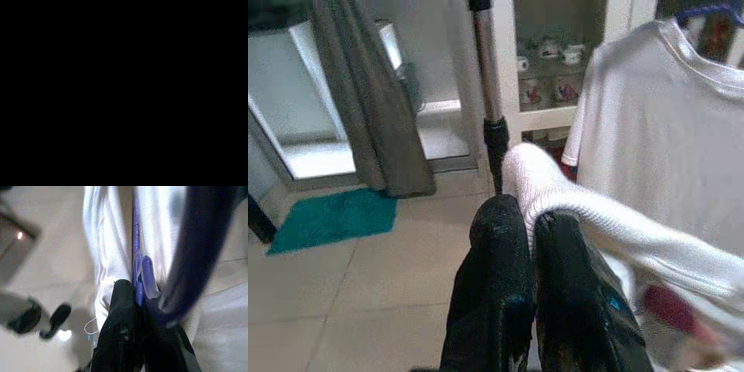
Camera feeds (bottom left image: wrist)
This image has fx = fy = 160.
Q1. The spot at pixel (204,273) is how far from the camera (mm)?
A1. 74

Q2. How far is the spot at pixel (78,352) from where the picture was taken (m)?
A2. 0.691

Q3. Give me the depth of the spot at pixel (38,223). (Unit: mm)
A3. 907

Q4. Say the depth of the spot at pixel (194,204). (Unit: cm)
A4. 6.8

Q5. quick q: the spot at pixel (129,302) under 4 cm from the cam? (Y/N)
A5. N

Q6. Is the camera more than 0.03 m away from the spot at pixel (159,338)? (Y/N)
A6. Y

